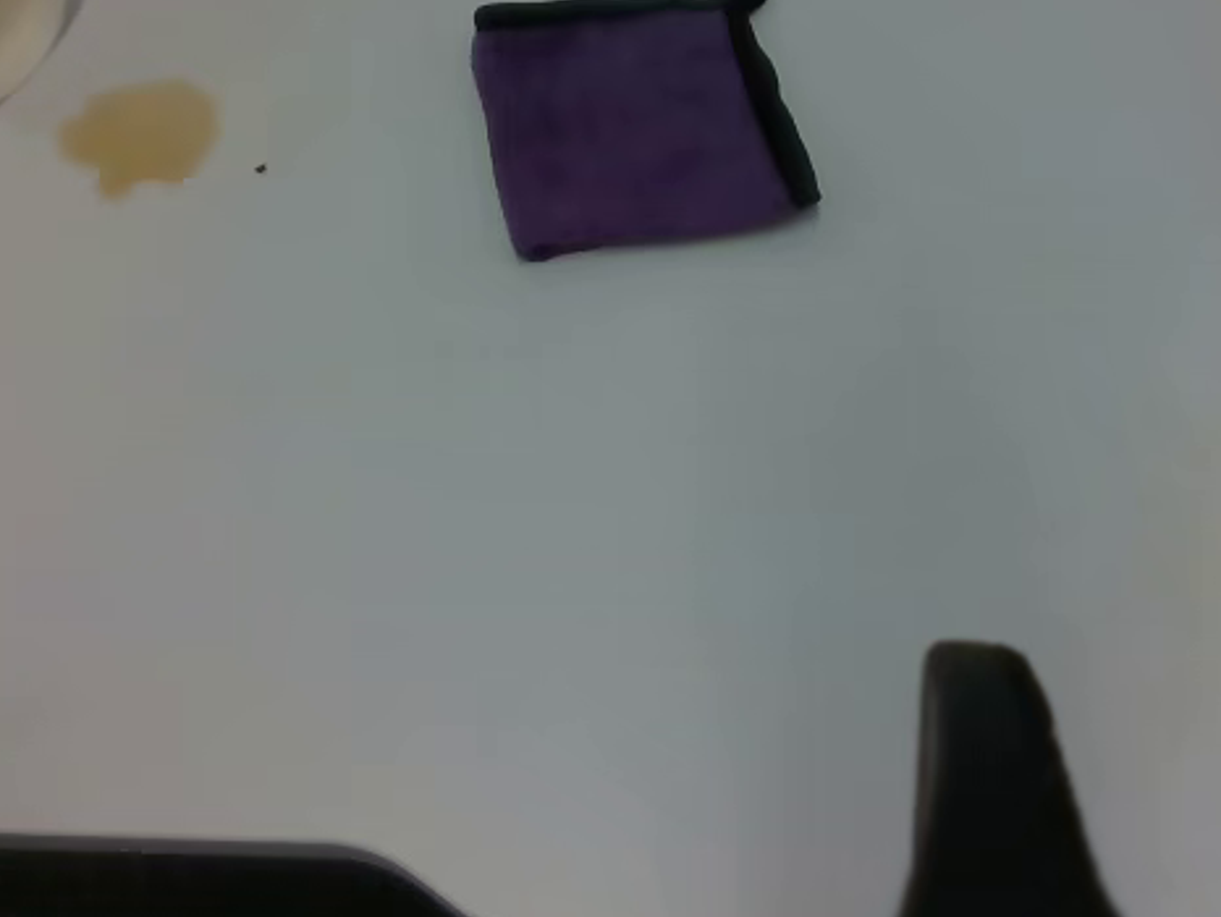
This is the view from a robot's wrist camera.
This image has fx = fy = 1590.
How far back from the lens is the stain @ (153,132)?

Maybe 59.4 centimeters.

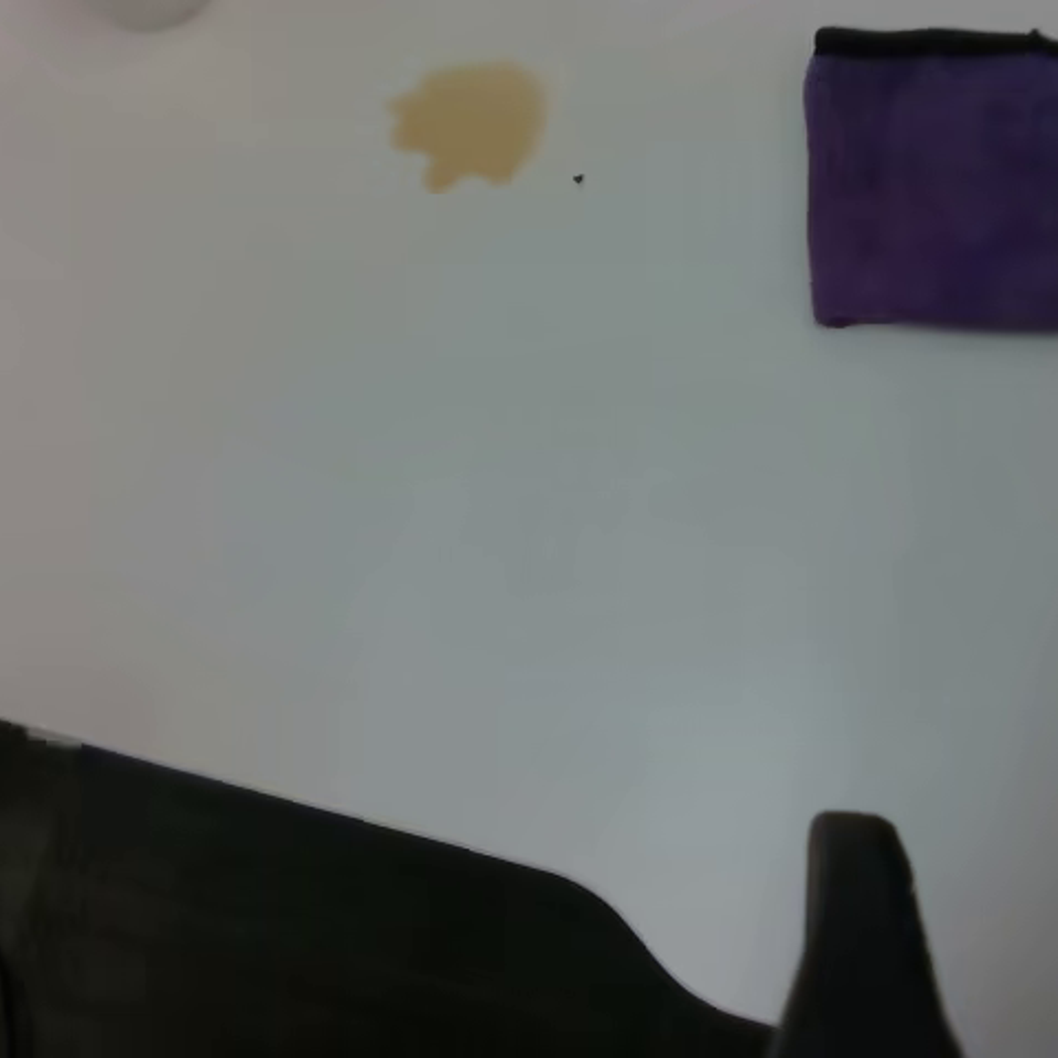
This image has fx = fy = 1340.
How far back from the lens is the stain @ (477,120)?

Maybe 50.4 centimeters.

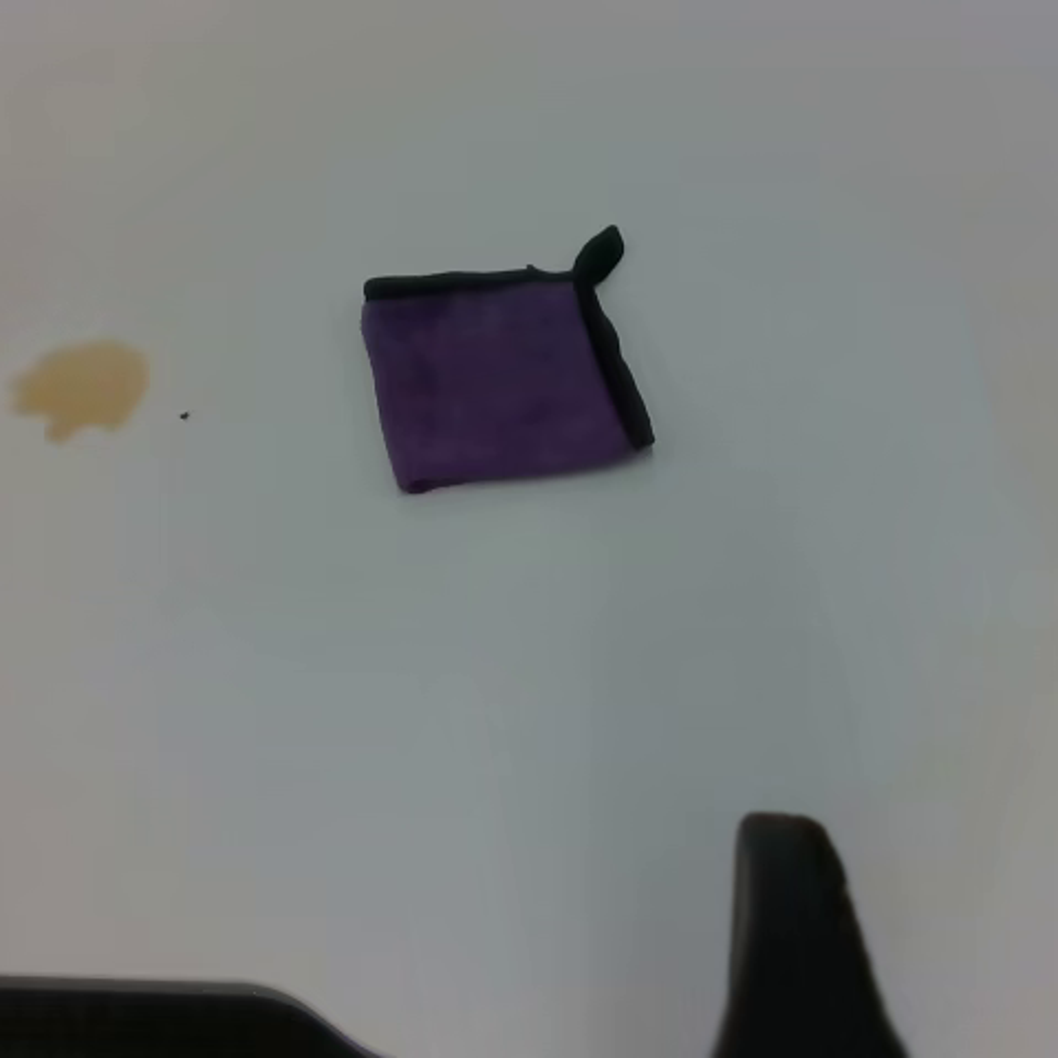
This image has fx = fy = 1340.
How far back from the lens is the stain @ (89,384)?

Maybe 59.5 centimeters.

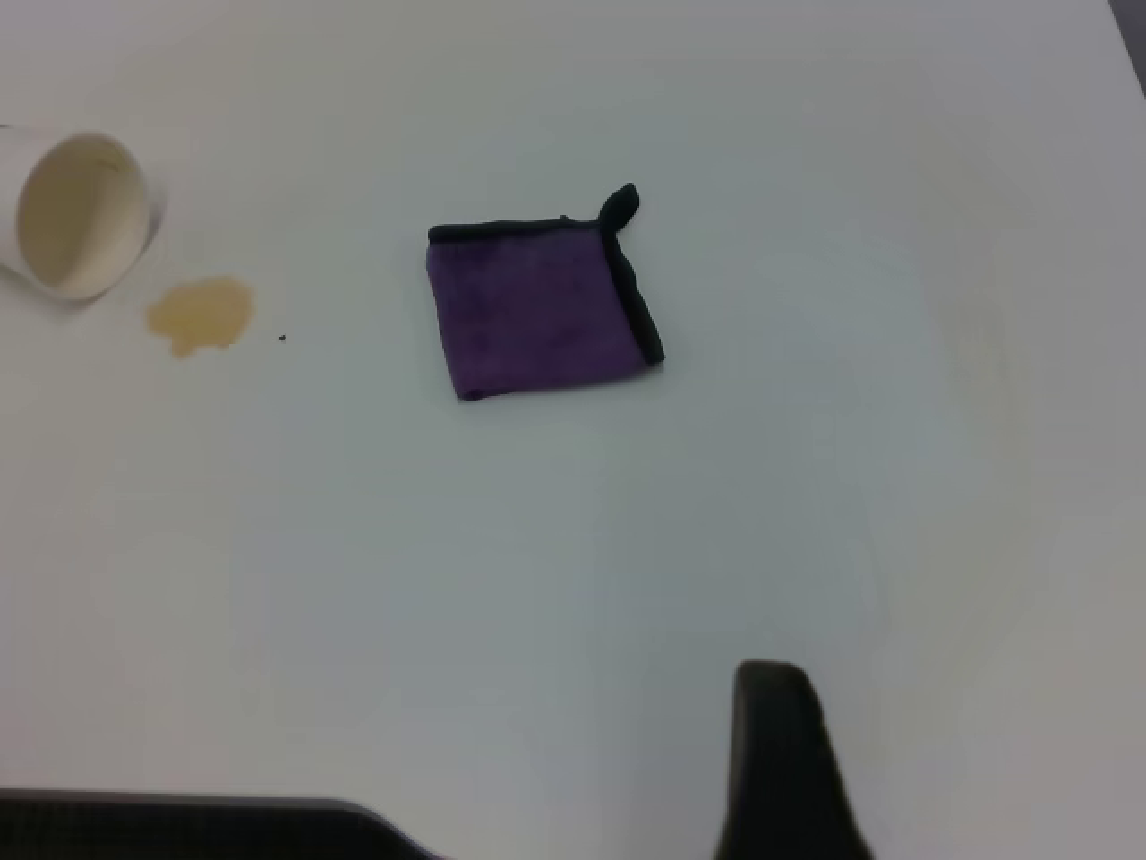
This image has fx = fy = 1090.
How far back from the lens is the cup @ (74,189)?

Maybe 58.5 centimeters.

